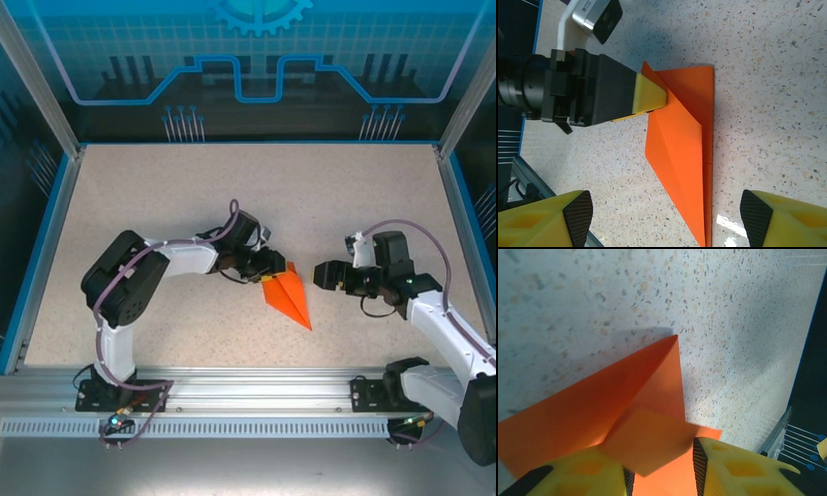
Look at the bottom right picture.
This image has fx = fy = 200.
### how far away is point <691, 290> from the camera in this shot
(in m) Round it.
It's roughly 0.12 m from the lens.

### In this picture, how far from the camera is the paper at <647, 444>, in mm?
Roughly 80 mm from the viewpoint.

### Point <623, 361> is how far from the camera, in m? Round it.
0.10 m.

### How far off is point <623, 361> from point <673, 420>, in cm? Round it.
Around 4 cm, point to point.

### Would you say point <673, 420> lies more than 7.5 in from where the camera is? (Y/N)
N.

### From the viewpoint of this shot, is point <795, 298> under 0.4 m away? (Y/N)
Y.

